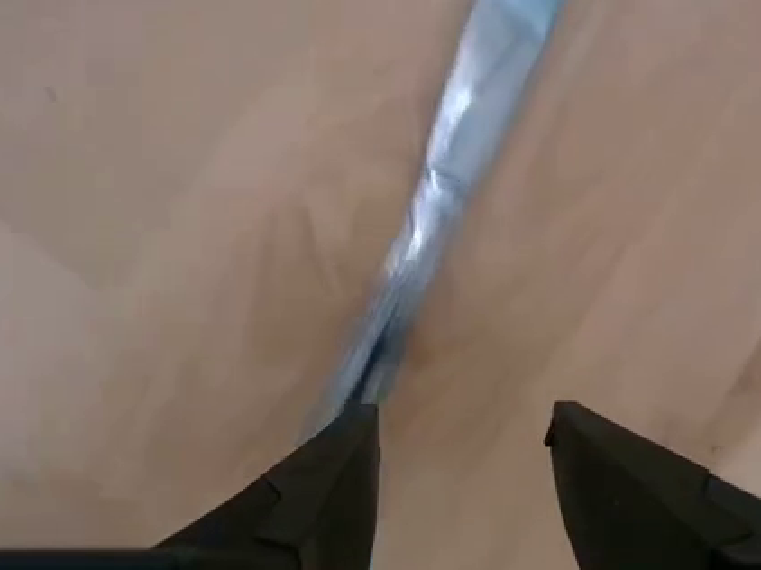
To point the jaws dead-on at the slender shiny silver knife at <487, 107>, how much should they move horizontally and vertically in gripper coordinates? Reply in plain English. You'd move 0.9 centimetres right and 5.8 centimetres up.
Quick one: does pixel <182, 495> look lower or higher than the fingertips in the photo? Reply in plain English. Pixel <182, 495> is lower in the photo.
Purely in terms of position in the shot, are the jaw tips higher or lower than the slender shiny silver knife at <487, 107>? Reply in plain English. In the shot, the jaw tips appear lower than the slender shiny silver knife at <487, 107>.
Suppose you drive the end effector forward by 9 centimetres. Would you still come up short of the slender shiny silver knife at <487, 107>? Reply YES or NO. NO
